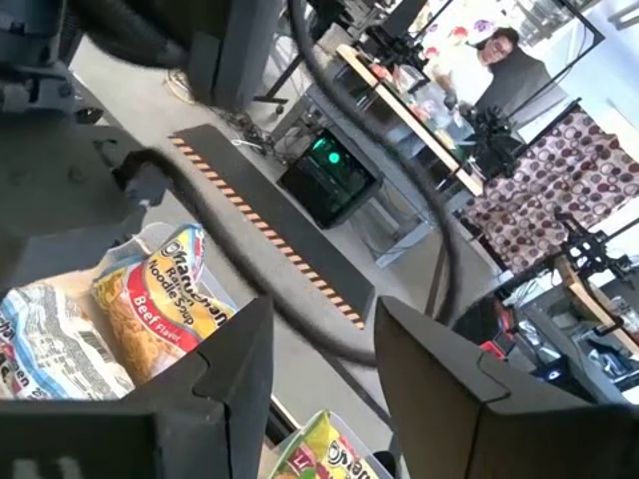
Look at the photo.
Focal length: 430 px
camera depth of point column 368, row 406: 6.1 feet.
depth reading for point column 518, row 357: 10.0 feet.
distance from camera to point column 68, row 178: 0.5 feet.
nearer the camera, point column 131, row 226 or point column 377, row 406: Point column 131, row 226.
point column 409, row 329 z-depth: 0.3 feet.
point column 590, row 272 depth value: 12.1 feet.
spatial distance point column 590, row 272 to point column 68, row 178: 13.8 feet.
